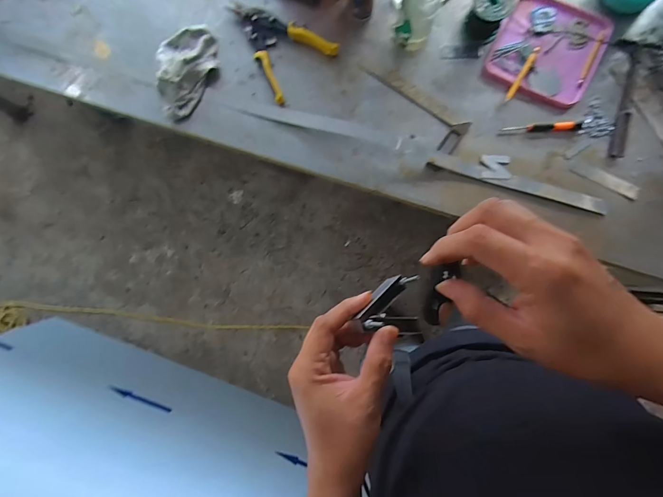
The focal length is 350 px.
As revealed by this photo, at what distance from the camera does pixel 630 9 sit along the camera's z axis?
0.64 m

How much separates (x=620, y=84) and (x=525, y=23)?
8.26 inches

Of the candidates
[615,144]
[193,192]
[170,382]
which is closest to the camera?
[615,144]

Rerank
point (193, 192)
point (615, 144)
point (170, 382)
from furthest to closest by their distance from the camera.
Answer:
1. point (193, 192)
2. point (170, 382)
3. point (615, 144)

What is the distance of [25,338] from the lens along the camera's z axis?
1266 millimetres

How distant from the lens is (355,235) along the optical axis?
1.42 metres

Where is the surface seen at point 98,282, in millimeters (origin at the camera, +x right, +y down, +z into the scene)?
(-985, 146, 1477)

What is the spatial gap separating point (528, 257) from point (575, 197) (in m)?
0.56

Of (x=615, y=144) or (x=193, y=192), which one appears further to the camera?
(x=193, y=192)

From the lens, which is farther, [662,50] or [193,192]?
[193,192]

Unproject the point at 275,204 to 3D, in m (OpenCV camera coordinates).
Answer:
(-0.232, -0.183, 1.437)

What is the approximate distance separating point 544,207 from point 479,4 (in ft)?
1.25

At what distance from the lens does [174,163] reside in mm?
1416

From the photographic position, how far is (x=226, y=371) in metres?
1.41

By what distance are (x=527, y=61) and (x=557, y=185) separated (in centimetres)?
23.8

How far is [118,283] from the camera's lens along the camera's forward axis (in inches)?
57.32

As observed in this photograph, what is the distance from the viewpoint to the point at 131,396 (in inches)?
43.44

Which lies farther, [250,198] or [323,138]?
[250,198]

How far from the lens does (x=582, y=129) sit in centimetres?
65.0

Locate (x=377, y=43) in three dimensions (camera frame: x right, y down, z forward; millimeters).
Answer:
(90, -401, 683)

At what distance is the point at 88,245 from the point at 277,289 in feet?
2.73

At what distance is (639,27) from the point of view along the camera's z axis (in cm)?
69.9

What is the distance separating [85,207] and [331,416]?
160.3cm
